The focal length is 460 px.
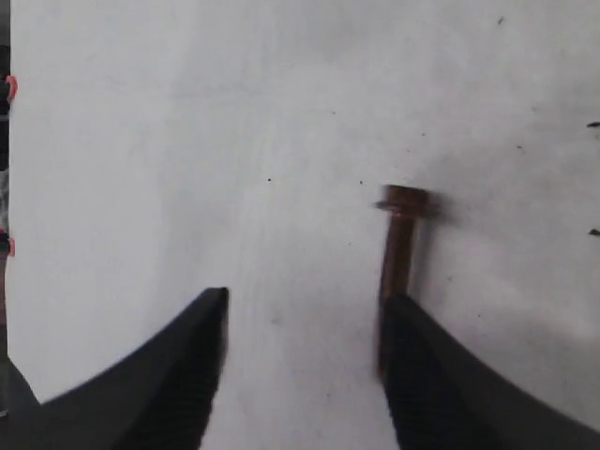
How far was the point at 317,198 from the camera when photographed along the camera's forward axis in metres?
0.200

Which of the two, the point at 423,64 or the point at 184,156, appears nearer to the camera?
the point at 423,64

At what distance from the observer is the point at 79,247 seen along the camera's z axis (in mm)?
383

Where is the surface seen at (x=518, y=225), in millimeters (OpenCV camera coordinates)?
(67, 7, 143)

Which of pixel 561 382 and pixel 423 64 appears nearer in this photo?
pixel 561 382

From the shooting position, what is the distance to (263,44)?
0.221m

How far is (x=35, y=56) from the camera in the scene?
440 millimetres

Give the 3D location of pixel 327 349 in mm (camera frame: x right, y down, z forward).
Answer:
(10, 63, 199)

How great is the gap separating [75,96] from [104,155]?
0.237 feet

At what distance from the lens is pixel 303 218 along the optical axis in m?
0.207

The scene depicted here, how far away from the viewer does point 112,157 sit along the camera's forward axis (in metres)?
0.335

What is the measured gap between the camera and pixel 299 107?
0.206 m

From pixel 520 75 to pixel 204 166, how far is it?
6.68 inches

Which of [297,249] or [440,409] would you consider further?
[297,249]

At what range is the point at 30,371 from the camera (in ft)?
1.593

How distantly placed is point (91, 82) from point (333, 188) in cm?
25.5

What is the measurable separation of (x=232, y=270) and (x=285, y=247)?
4.3 cm

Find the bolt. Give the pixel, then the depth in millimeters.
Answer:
[398, 247], 166 millimeters
